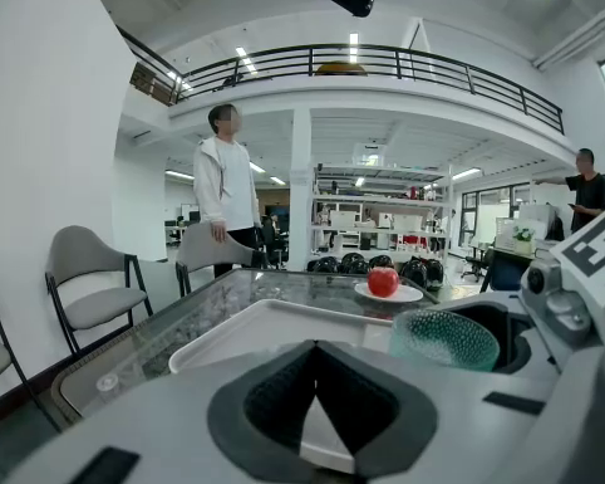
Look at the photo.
> Determine whether the tray at (274, 314) or the person at (225, 189) is closer to the camera.
tray
> Camera-to-point (326, 82) range, in m?
2.01
> So is point (357, 260) further from the camera than 3 m, would you say? Return a boolean.
False
> how far away is point (310, 296) from the camera in this shot
Report lengths in m.
0.48
